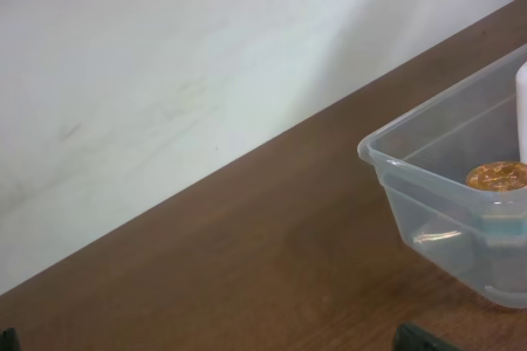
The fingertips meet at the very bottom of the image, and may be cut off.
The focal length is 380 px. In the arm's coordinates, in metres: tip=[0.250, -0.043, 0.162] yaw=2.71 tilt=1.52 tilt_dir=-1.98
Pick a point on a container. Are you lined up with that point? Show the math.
Container: at (501, 238)
Going straight down, the gripper lands: below the image
Gap right in the image ~ 0.131 m
Gap up in the image ~ 0.110 m
Image right, in the arm's axes = (cos(yaw), sin(yaw)) = (cos(2.71), sin(2.71)) = (-0.908, 0.418)
Image up, in the arm's axes = (-sin(yaw), cos(yaw)) = (-0.418, -0.908)
Move = gap right * image right + gap up * image up = 0.131 * (-0.908, 0.418) + 0.110 * (-0.418, -0.908) = (-0.165, -0.045) m
New position = tip + move = (0.250, -0.043) + (-0.165, -0.045) = (0.085, -0.088) m
Length of the move = sqrt((-0.165)**2 + (-0.045)**2) = 0.171 m
Lined up (within 0.02 m)? 0.171 >= 0.02, so no
